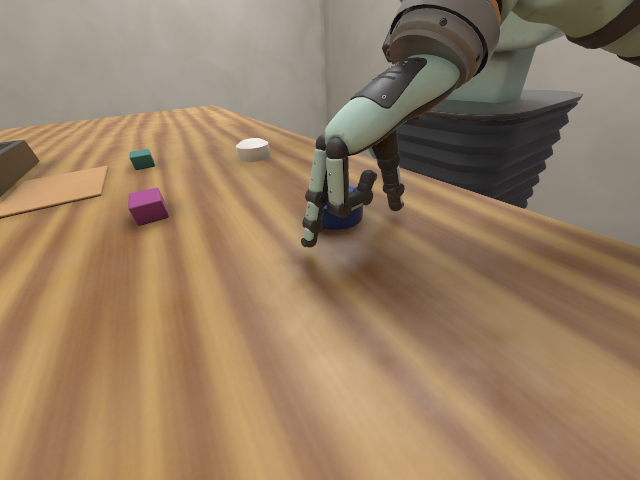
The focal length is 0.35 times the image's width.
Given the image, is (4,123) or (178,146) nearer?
(178,146)

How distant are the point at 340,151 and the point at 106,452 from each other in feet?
0.604

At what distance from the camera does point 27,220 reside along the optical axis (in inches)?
10.93

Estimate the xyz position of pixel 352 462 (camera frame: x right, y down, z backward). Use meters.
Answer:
(0.013, 0.087, -0.095)

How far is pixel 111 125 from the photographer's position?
819 mm

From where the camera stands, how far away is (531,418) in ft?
0.339

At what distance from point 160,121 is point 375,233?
0.951 m

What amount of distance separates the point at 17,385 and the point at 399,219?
0.279m

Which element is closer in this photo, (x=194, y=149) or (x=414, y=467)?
(x=414, y=467)

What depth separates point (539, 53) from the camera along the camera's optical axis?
1337mm

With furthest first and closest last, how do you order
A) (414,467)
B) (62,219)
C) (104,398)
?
(62,219)
(104,398)
(414,467)

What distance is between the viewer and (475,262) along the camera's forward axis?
7.23 inches

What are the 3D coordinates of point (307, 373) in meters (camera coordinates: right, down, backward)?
(-0.006, 0.068, -0.123)

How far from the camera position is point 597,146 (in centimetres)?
127.9

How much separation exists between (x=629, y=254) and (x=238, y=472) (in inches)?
11.43

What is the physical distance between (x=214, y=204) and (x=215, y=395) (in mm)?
220

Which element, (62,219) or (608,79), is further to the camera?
(608,79)

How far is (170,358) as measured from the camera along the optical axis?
13.4cm

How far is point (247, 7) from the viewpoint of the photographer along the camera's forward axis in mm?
2191

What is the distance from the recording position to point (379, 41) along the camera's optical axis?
2.124m

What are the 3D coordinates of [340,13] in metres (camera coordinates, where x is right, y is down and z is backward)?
(0.201, -2.217, -2.369)

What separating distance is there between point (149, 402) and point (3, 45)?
2.862m

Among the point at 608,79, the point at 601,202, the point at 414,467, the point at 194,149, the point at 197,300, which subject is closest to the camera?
the point at 414,467
